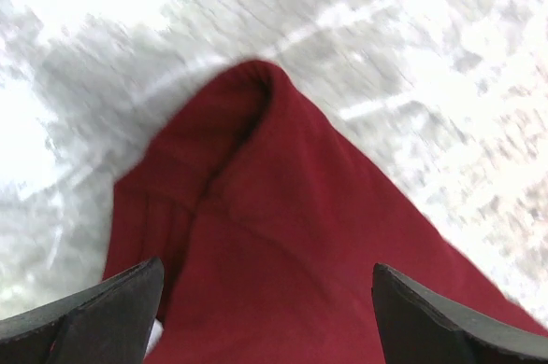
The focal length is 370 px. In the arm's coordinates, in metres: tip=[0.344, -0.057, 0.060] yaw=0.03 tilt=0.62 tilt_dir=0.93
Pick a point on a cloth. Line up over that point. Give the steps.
Cloth: pixel (267, 217)
Spot straight below the gripper: (233, 228)
Gap right in the picture ≈ 0.019 m
Gap up in the picture ≈ 0.004 m
Picture right, in the arm's axes = (cos(yaw), sin(yaw)) = (cos(0.03), sin(0.03)) = (1.000, 0.030)
Picture up, in the arm's axes = (-sin(yaw), cos(yaw)) = (-0.030, 1.000)
Move = gap right × picture right + gap up × picture up = 0.019 × (1.000, 0.030) + 0.004 × (-0.030, 1.000) = (0.019, 0.005) m
New position = tip + move = (0.344, -0.057) + (0.019, 0.005) = (0.363, -0.052) m
Length of the move = √(0.019² + 0.005²) = 0.01965 m
Lined up to begin with (within 0.02 m)? 0.01965 < 0.02, so yes
